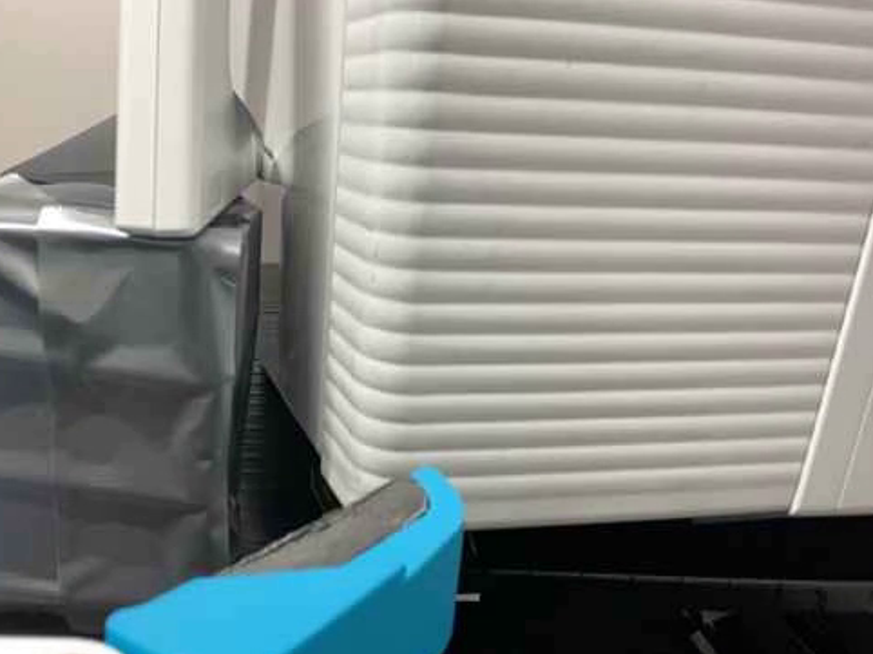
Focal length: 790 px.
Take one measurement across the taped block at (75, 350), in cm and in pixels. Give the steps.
Real size ≈ 14.6 cm
Opposite edges: (66, 610), (83, 134)
Apparent size = √((83 - 66)² + (610 - 134)²) = 476 px
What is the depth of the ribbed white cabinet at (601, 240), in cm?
18.8
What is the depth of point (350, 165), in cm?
19.4
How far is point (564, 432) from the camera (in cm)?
20.1
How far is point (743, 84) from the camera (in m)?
0.173
